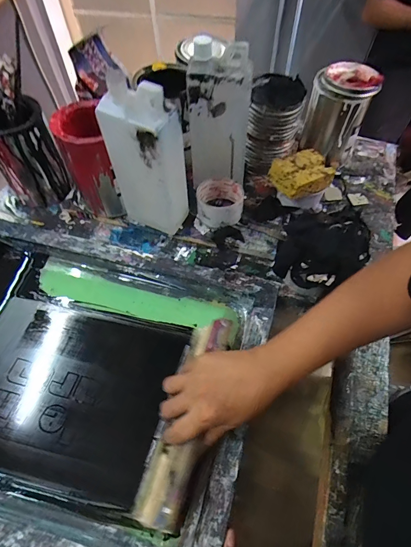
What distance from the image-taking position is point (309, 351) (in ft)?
1.11

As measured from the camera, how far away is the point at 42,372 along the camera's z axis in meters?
0.45

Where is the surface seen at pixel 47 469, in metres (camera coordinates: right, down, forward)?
(-0.194, 0.242, 0.378)

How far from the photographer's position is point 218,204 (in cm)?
63.2

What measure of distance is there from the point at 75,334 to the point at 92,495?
0.22 metres

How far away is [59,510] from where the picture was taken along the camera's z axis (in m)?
0.35

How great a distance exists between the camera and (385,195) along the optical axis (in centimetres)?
66.4

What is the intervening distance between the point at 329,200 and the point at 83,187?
44.6cm

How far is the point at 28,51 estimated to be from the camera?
1.87 metres

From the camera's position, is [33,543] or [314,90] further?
[314,90]

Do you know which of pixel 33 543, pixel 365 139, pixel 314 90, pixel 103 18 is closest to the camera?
pixel 33 543

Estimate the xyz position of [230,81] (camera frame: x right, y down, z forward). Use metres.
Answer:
(0.038, -0.266, 0.494)

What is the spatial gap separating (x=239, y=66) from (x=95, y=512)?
0.62 metres

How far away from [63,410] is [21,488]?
0.311 feet

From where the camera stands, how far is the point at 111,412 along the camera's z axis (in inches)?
16.75

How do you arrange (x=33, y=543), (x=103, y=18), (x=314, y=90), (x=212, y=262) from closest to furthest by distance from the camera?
(x=33, y=543)
(x=212, y=262)
(x=314, y=90)
(x=103, y=18)

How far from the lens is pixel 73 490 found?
1.198 feet

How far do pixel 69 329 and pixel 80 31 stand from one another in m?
2.11

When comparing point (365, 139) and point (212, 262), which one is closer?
point (212, 262)

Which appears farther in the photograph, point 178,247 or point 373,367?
point 178,247

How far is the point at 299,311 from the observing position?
1.689ft

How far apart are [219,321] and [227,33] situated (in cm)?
186.8

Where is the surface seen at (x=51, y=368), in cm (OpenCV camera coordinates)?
(-21.6, 13.7, 45.3)
